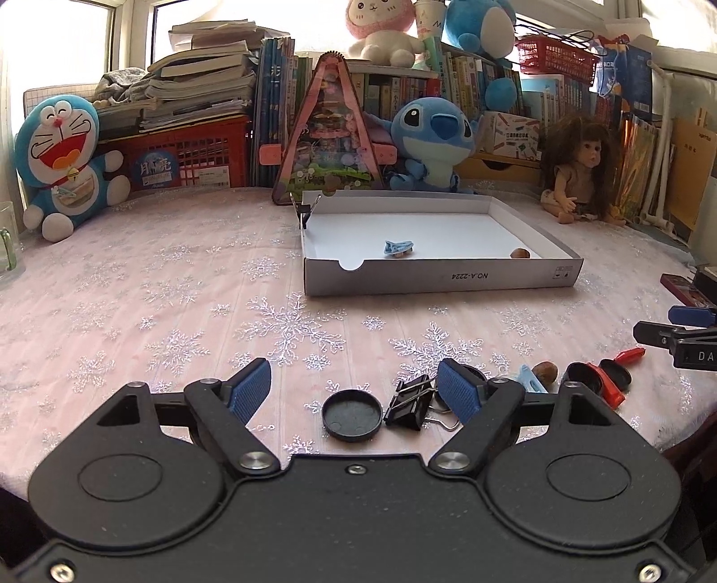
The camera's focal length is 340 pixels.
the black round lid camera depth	7.0 inches
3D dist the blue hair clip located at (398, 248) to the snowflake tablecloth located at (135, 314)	10.6 inches
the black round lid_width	1.3 inches
